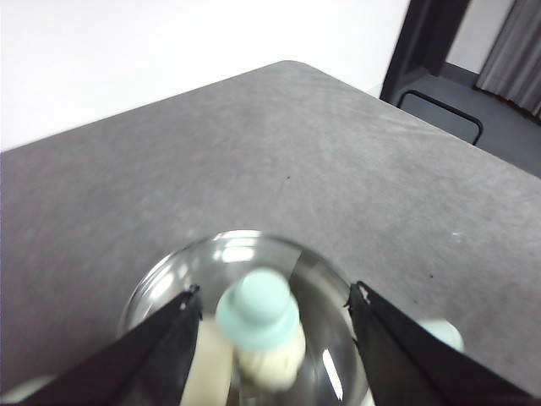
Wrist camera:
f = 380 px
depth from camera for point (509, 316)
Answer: roughly 18.2 inches
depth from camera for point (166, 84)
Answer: roughly 27.0 inches
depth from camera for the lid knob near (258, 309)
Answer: roughly 8.2 inches
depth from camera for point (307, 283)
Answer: roughly 11.7 inches
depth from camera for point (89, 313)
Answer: roughly 15.0 inches
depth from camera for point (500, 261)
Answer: roughly 20.9 inches
